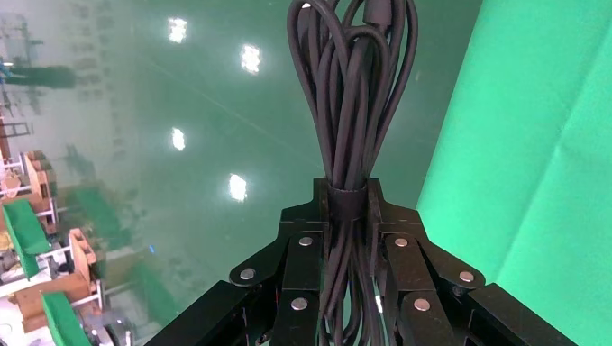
(1) Which one is closer up, the surface at (567, 127) or the surface at (492, 154)?
Options: the surface at (492, 154) | the surface at (567, 127)
Solution: the surface at (567, 127)
(2) Find which of the surface at (494, 268) and the surface at (511, 25) lies farther from the camera.
Options: the surface at (511, 25) | the surface at (494, 268)
Solution: the surface at (494, 268)
(3) What's the range from the camera to the surface at (489, 61)?
Options: 27.5 inches | 7.6 inches | 14.4 inches | 4.0 inches
Solution: 14.4 inches
(4) What's the as-the-crow-flies distance from the surface at (492, 154) to the surface at (199, 150)?
Options: 37.3 inches | 24.2 inches
Solution: 24.2 inches
